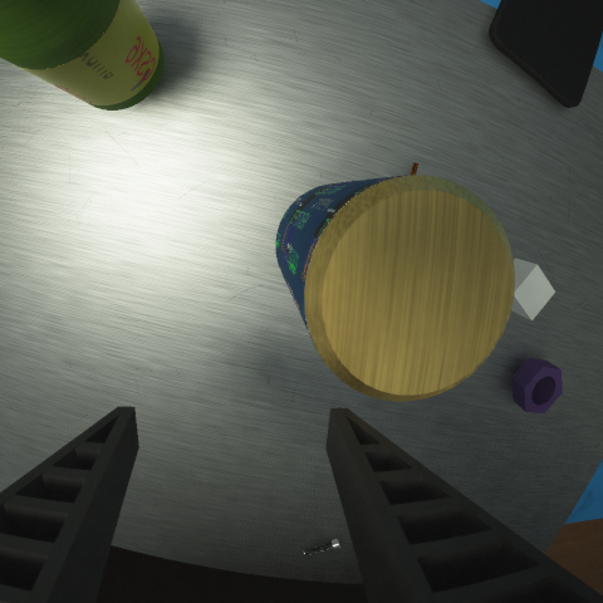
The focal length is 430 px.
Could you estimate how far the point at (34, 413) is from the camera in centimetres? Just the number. 25.7
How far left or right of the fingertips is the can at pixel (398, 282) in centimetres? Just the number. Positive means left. -4.4
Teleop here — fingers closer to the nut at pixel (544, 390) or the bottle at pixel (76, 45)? bottle
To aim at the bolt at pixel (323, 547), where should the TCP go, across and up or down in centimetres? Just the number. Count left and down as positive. (-6.4, +17.7)
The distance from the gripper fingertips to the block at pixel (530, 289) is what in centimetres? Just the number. 19.5
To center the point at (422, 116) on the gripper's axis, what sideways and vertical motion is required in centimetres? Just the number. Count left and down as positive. (-10.4, -10.9)
